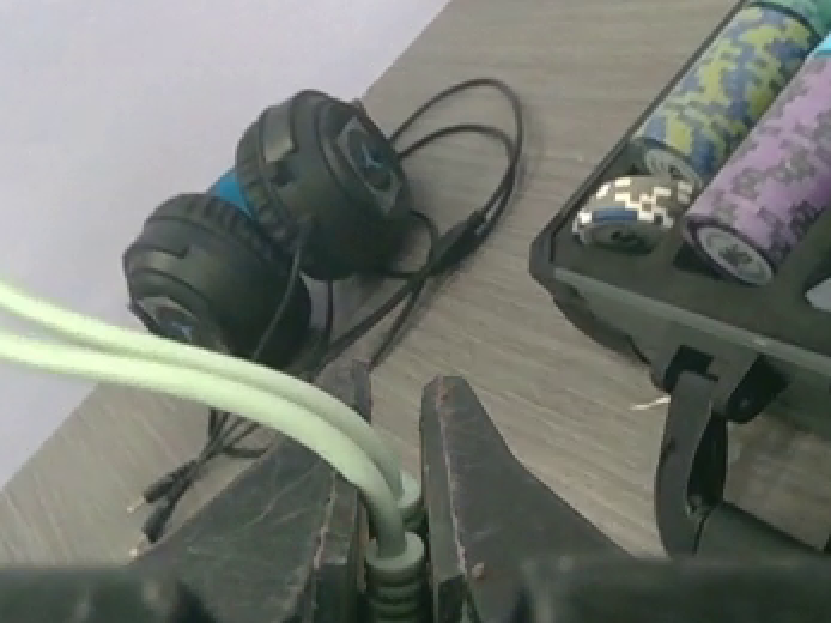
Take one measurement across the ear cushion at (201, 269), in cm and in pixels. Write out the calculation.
Real size ~ 9.6 cm
Edge pixels: (127, 249), (309, 300)
Size in pixels = sqrt((309 - 127)**2 + (300 - 249)**2) = 189 px
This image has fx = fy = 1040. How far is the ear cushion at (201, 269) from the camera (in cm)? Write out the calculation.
Distance from the camera = focal length * real size / size in pixels = 1040 * 9.6 / 189 = 52.8 cm
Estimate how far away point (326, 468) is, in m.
0.10
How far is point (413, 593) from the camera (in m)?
0.10
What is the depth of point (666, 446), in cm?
31.1
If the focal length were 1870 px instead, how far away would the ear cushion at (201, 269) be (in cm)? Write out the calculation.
Distance from the camera = focal length * real size / size in pixels = 1870 * 9.6 / 189 = 95.0 cm
